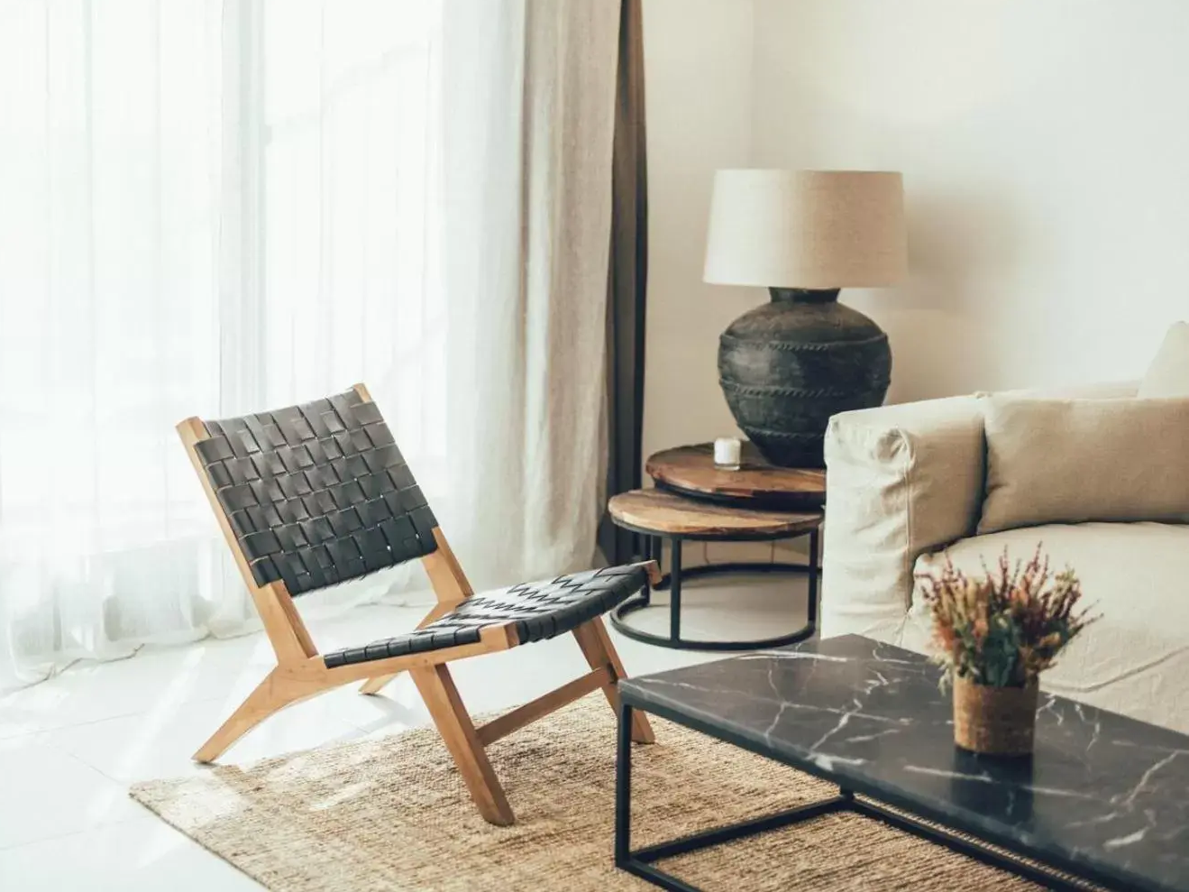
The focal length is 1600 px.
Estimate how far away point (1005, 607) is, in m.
2.244
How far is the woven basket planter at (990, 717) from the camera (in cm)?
229.3
